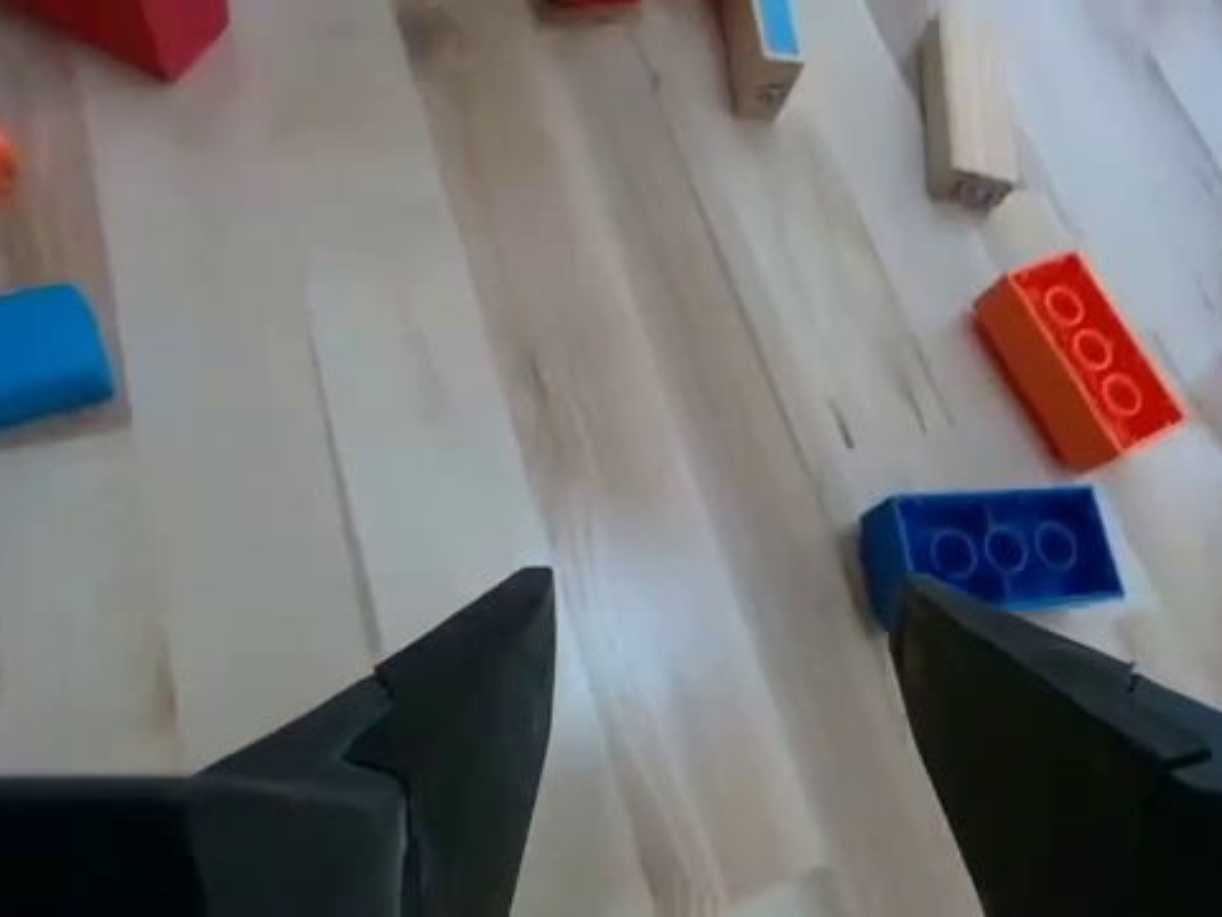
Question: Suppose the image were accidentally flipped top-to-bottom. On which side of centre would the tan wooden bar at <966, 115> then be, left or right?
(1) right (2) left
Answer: 1

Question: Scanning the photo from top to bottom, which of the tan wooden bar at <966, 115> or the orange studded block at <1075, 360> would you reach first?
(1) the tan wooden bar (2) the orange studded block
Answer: 1

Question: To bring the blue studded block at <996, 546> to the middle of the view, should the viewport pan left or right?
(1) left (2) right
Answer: 2

